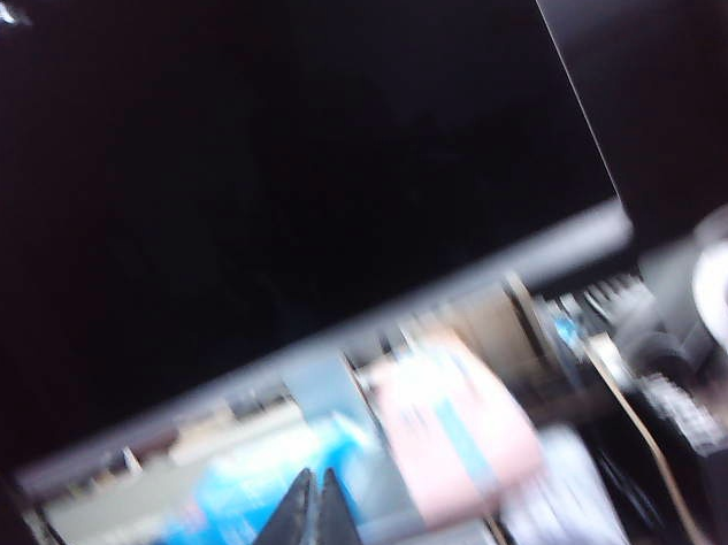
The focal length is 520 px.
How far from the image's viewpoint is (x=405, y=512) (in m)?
0.433

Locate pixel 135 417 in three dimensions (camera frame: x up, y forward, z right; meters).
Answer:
(-0.138, 0.500, -0.216)

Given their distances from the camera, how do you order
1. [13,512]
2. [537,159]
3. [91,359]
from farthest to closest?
1. [13,512]
2. [91,359]
3. [537,159]

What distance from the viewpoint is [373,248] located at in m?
0.437

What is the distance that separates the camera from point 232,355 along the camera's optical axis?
47.4cm

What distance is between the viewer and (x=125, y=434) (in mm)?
504

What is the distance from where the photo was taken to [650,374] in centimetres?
58.0

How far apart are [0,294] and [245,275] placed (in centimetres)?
24.0

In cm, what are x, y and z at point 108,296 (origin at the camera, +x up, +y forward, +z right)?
(-2.1, 47.9, -23.1)

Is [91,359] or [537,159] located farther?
[91,359]

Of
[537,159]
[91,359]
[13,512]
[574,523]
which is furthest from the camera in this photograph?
[13,512]

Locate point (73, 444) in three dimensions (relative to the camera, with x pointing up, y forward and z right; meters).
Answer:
(-0.168, 0.515, -0.283)

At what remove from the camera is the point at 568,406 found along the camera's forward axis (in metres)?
0.482

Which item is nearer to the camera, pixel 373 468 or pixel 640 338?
pixel 373 468

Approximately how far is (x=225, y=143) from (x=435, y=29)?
18.9 centimetres

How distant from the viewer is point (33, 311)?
0.493 metres

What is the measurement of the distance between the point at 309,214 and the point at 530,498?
280 mm

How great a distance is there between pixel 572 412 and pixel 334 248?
0.854 feet

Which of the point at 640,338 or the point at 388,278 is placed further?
the point at 640,338

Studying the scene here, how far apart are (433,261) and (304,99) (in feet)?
0.549

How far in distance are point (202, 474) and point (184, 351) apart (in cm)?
29.0

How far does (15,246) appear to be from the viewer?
483mm

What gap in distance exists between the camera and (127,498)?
692 millimetres
